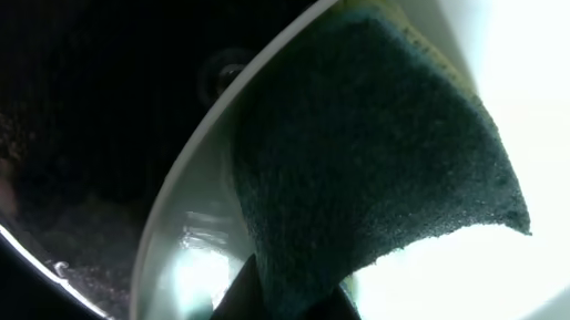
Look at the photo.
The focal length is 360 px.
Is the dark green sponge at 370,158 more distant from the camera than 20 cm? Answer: nope
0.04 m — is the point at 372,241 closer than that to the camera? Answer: nope
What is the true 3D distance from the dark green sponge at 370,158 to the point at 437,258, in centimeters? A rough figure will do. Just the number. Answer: 7
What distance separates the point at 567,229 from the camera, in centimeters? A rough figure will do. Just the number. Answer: 14
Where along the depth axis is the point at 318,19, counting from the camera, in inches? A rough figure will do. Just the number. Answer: 3
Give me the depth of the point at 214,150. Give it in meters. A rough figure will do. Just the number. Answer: 0.09
